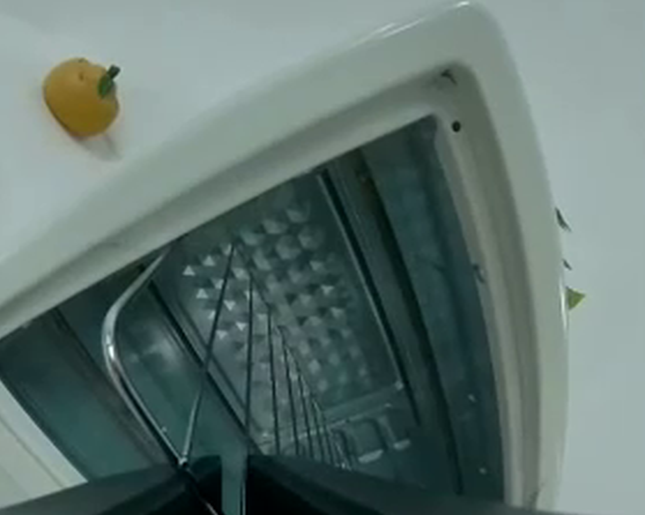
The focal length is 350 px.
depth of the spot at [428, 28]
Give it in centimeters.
Close to 8.9 cm.
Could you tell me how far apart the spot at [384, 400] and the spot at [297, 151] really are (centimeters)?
Looks like 39.3 cm.
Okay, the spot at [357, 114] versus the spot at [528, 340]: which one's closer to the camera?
The nearer one is the spot at [357, 114].
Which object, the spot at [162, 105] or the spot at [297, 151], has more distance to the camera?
The spot at [162, 105] is the farther one.
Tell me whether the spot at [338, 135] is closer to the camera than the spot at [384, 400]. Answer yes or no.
yes
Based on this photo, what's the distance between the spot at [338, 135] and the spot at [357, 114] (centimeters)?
About 0.8 cm.
